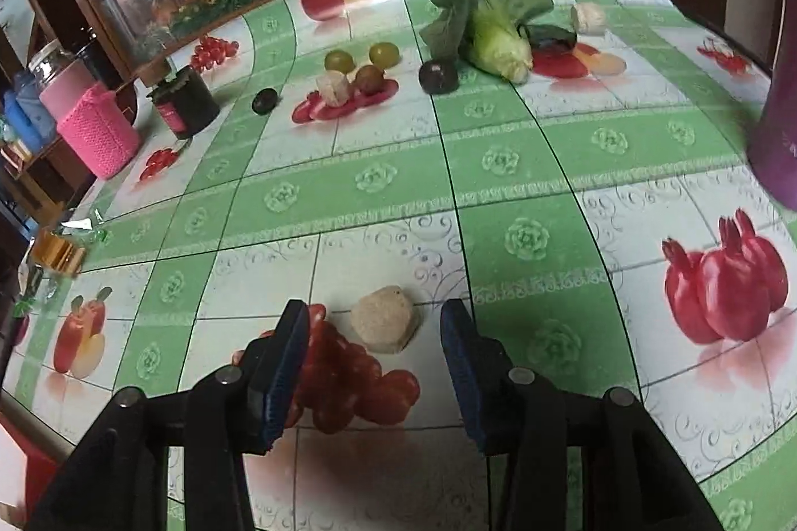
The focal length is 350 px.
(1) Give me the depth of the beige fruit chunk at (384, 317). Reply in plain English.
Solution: The z-distance from the camera to the beige fruit chunk at (384, 317) is 12.0 cm.
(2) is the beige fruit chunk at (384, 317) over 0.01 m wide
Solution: yep
